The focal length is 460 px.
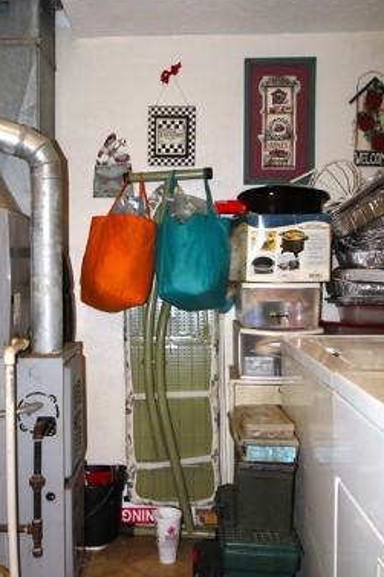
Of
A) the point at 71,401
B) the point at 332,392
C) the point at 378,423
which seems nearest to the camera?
the point at 378,423

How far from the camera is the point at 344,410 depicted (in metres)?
1.12

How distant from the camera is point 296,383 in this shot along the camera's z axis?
1.73 m

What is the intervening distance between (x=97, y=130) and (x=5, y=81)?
51 centimetres

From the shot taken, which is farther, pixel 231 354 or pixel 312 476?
pixel 231 354

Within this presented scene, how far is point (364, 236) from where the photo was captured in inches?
91.0

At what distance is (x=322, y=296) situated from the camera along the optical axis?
7.43 ft

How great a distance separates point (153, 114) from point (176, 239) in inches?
33.0

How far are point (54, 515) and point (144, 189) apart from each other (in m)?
1.57

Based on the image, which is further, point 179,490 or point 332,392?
point 179,490

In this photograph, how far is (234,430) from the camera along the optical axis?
67.9 inches

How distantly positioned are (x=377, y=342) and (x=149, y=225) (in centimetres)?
109

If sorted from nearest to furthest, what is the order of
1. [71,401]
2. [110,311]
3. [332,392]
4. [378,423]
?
[378,423] → [332,392] → [71,401] → [110,311]

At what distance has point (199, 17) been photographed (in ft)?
7.75

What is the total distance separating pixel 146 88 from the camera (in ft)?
8.37

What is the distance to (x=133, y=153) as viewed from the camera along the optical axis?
2.54m

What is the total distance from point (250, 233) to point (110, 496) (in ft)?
4.89

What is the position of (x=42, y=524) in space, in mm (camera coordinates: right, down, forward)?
(-595, 929, 1765)

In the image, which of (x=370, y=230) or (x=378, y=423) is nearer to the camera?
(x=378, y=423)

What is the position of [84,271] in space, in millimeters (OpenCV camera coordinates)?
(-525, -78, 2204)

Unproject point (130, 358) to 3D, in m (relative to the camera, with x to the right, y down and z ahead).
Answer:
(-0.34, 0.39, 2.51)

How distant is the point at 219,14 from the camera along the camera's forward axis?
2.34 meters

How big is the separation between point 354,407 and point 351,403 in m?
0.03
